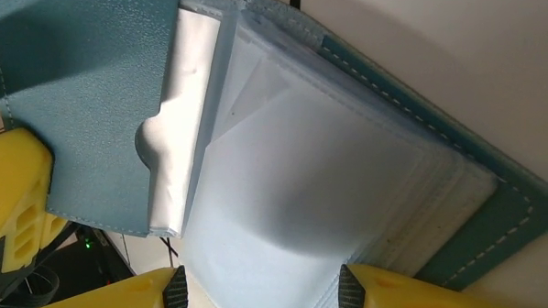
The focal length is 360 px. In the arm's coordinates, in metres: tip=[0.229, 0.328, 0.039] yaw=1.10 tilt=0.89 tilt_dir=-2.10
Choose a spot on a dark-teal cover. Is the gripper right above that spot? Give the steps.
Dark-teal cover: pixel (78, 14)
Spot straight below the gripper: (291, 266)
Gap right in the image ≈ -0.058 m
Gap up in the image ≈ 0.065 m
Image right, in the arm's axes = (cos(yaw), sin(yaw)) = (cos(1.10), sin(1.10)) = (0.454, 0.891)
Image up, in the arm's axes = (-sin(yaw), cos(yaw)) = (-0.891, 0.454)
Move = gap right × image right + gap up × image up = -0.058 × (0.454, 0.891) + 0.065 × (-0.891, 0.454) = (-0.084, -0.022) m
Goal = tip + move = (0.229, 0.328) + (-0.084, -0.022) = (0.145, 0.306) m
Distance to move = √((-0.084)² + (-0.022)²) = 0.087 m
Lined up (within 0.02 m)? 0.087 ≥ 0.02, so no
